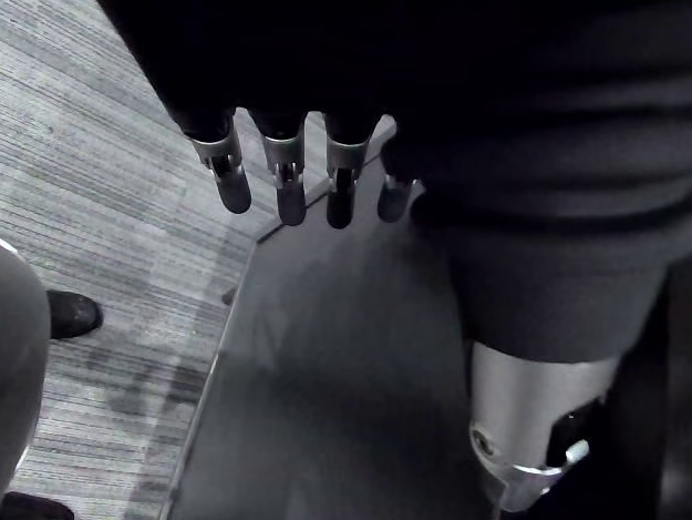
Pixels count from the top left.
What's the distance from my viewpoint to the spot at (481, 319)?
59 mm
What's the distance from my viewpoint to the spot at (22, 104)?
491 mm
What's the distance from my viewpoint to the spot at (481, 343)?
62 mm
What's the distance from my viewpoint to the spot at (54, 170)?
503 mm
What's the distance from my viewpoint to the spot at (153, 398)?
530 mm
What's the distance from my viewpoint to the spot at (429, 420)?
101 mm
